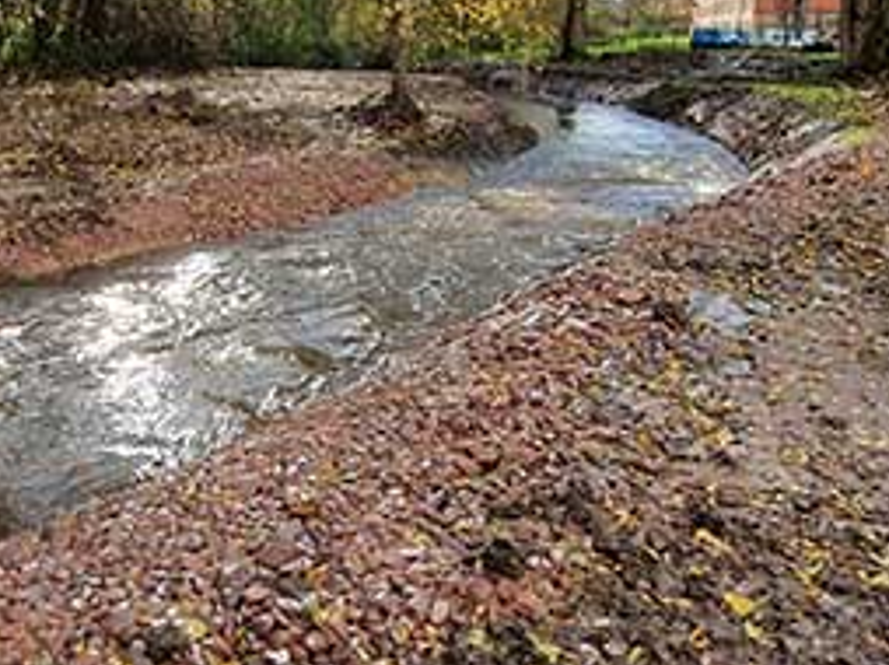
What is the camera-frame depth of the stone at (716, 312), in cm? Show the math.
Opposite edges: (689, 298), (752, 321)
Physical size across the view ≈ 37.0 cm
Size in the image = sqrt((752 - 689)^2 + (321 - 298)^2) = 67 px
Focal length ≈ 970 px
Depth = focal length * physical size / size in the image = 970 * 37.0 / 67 = 535.7 cm
